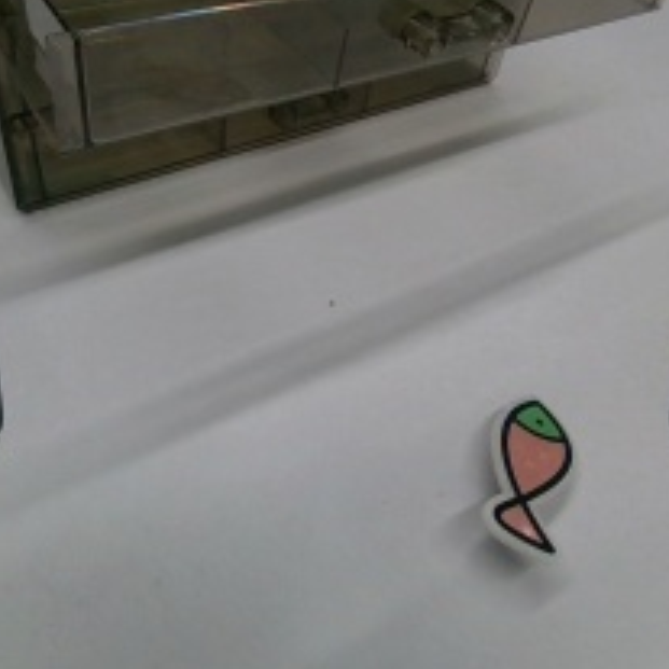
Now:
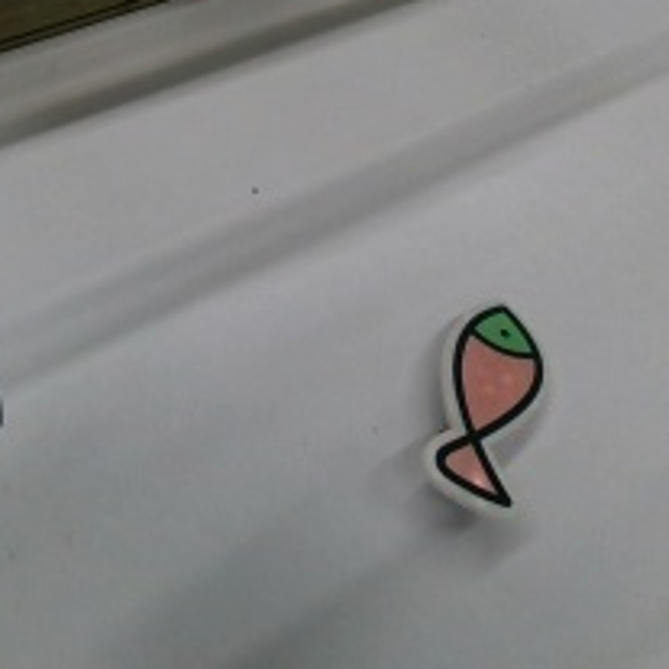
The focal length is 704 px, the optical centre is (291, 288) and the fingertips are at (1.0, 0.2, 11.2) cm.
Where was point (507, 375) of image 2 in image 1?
[544, 454]
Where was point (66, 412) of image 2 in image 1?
[189, 473]
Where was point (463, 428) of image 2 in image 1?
[513, 492]
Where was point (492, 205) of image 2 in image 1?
[522, 321]
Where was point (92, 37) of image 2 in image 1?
[193, 176]
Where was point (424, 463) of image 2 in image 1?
[484, 518]
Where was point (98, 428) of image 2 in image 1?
[217, 486]
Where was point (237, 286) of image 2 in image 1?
[321, 378]
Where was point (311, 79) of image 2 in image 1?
[371, 215]
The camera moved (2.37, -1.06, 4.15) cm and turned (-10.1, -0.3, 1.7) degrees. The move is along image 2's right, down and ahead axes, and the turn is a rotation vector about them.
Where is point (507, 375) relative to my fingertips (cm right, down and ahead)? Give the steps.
In image 1: (544, 454)
Lens distortion: small
Corrected for the turn = (544, 454) rotated by (10.1, 0.3, -1.7) degrees = (545, 320)
Parallax in y = 320 − 375 = -55 px
Pixels from centre = 320 − 288 = 32 px
Depth = (focal length × move down − pixels from centre × move ahead) ÷ parallax = (704 × (-1.06) − 32 × 4.15) ÷ (-55) = (-746.24 − 132.8) ÷ (-55) = -879.04 ÷ (-55) = 16.0 cm
Right of the camera = (x − centre x) × depth ÷ focal length = (507 − 291) × 16.0 ÷ 704 = 4.9 cm
Down from the camera = (y − centre y) × depth ÷ focal length = (375 − 288) × 16.0 ÷ 704 = 2.0 cm
From the fingertips = (right, down, depth) − fingertips = (4.9, 2.0, 16.0) − (1.0, 0.2, 11.2) = (3.9, 1.8, 4.8) cm
Between the fingers? no
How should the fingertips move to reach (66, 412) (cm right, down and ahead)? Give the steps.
In image 1: (189, 473)
Lens distortion: small
Corrected for the turn = (189, 473) rotated by (10.1, 0.3, -1.7) degrees = (199, 348)
Parallax in x = 199 − 66 = 133 px
Pixels from centre = 199 − 291 = -92 px
Depth = (focal length × move right − pixels from centre × move ahead) ÷ parallax = (704 × 2.37 − (-92) × 4.15) ÷ 133 = (1668.48 − (-381.8)) ÷ 133 = 2050.28 ÷ 133 = 15.4 cm
Right of the camera = (x − centre x) × depth ÷ focal length = (66 − 291) × 15.4 ÷ 704 = -4.9 cm
Down from the camera = (y − centre y) × depth ÷ focal length = (412 − 288) × 15.4 ÷ 704 = 2.7 cm
From the fingertips = (right, down, depth) − fingertips = (-4.9, 2.7, 15.4) − (1.0, 0.2, 11.2) = (-5.9, 2.5, 4.2) cm
Between the fingers? no
